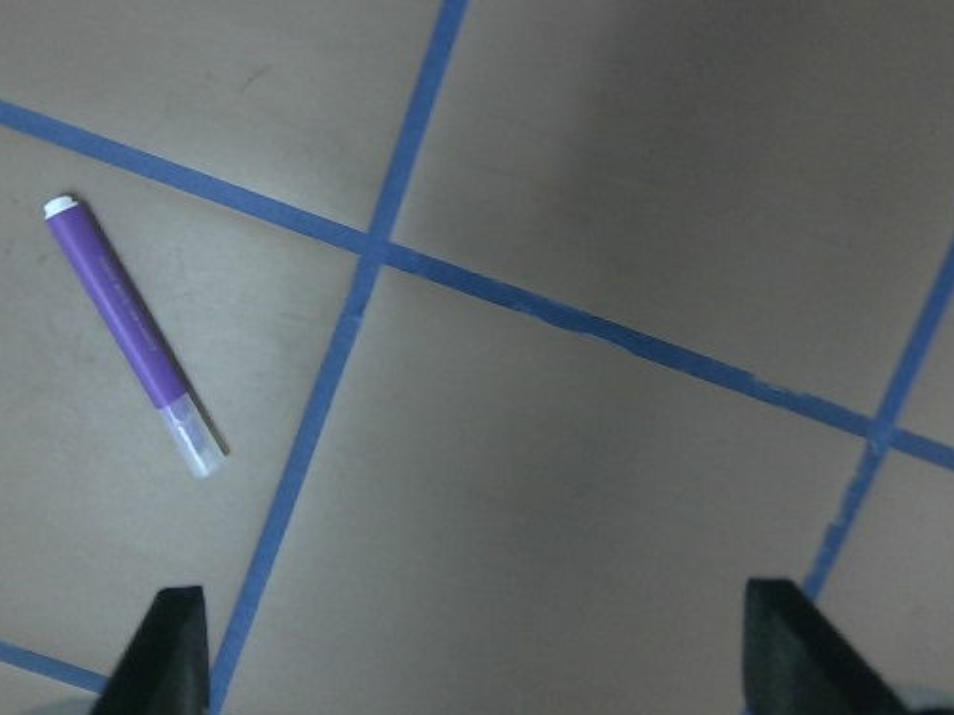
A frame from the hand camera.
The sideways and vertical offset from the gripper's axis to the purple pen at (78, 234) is 14.9 centimeters left and 5.5 centimeters up.
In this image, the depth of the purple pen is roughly 36.9 centimeters.
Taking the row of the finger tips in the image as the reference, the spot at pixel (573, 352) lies above it.
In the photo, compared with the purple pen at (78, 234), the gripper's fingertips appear lower.
